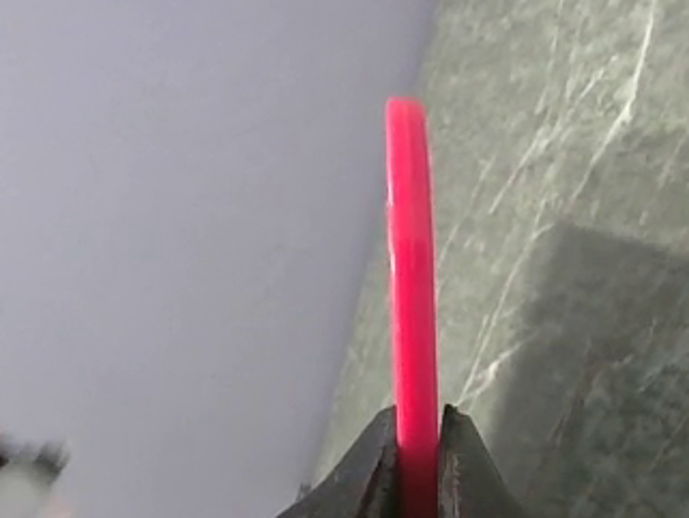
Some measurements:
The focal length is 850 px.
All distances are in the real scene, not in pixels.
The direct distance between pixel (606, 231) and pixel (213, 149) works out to 0.548 metres.
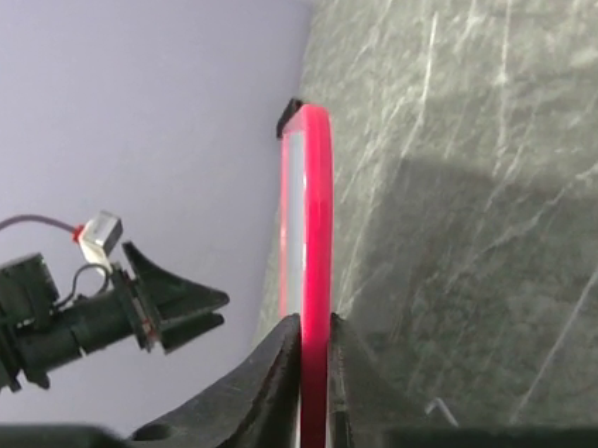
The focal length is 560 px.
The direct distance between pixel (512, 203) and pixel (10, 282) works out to 0.468 metres.
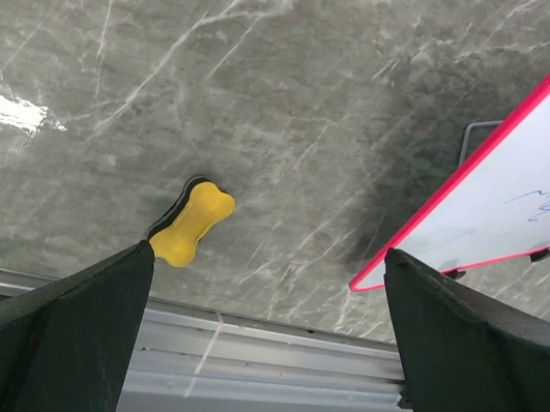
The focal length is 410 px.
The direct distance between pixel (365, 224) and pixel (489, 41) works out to 0.208 metres.
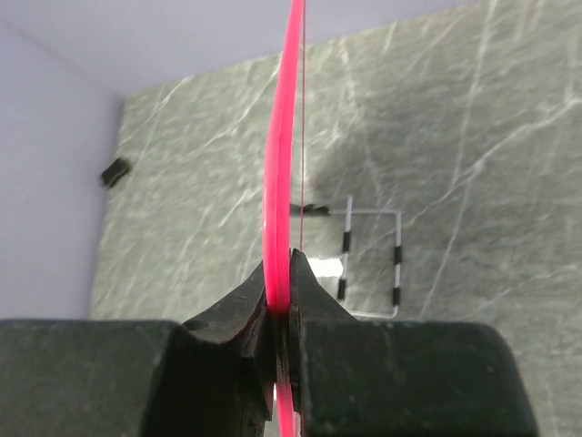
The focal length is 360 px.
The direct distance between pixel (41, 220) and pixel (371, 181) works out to 0.624 metres.
